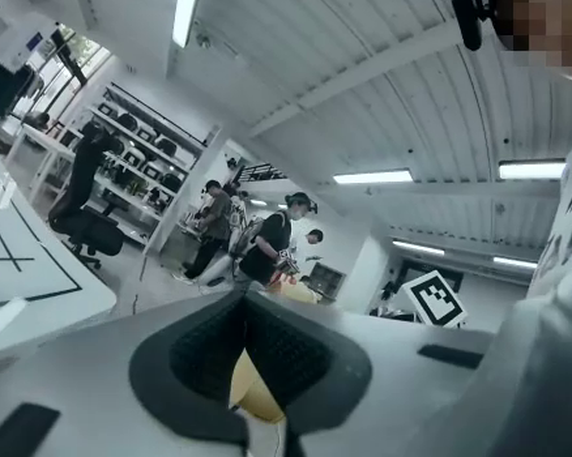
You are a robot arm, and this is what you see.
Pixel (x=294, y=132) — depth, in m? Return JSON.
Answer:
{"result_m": 3.17}
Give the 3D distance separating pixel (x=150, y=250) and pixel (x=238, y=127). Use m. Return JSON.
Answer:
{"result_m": 2.78}
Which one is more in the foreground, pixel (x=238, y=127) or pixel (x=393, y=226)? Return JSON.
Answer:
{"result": "pixel (x=238, y=127)"}
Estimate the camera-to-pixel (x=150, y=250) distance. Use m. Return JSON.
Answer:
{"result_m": 2.73}
